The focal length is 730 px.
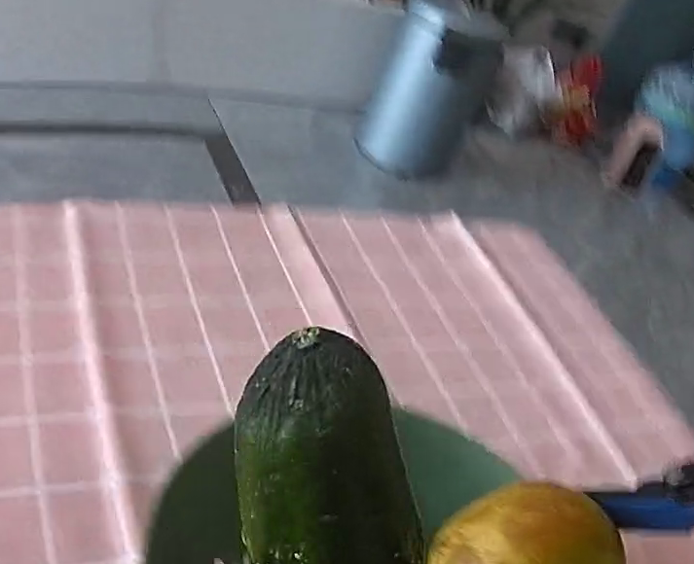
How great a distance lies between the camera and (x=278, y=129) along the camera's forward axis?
5.452 ft

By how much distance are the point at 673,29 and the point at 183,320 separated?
2.53 m

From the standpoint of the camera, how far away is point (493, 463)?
12.86 inches

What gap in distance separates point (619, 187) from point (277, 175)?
115.9 cm

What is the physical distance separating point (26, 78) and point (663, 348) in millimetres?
1523

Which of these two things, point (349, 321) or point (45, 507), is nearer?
point (45, 507)

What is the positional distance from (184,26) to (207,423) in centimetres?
139.6

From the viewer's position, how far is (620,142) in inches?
84.32

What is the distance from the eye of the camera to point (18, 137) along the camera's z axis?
1.33m

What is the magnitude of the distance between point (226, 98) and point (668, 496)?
1633mm

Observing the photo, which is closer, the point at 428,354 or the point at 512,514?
the point at 512,514

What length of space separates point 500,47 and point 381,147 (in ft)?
1.19

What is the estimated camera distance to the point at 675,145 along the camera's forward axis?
2223 millimetres

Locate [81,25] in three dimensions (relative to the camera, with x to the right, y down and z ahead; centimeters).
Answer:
(-57.9, -59.0, 147.4)

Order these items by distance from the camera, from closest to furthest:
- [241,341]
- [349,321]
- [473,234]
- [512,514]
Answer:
[512,514] → [241,341] → [349,321] → [473,234]

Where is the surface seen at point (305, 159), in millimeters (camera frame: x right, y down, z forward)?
(-91, -270, 1582)

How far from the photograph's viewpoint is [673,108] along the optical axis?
85.59 inches

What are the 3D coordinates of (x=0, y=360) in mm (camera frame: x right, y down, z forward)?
(-197, 38, 379)

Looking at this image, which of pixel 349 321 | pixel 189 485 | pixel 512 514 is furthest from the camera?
pixel 349 321

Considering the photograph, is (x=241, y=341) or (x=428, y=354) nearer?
(x=241, y=341)

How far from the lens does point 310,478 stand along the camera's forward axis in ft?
0.36

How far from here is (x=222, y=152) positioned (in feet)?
4.92

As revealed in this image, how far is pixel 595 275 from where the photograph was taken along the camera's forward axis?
160.9 centimetres
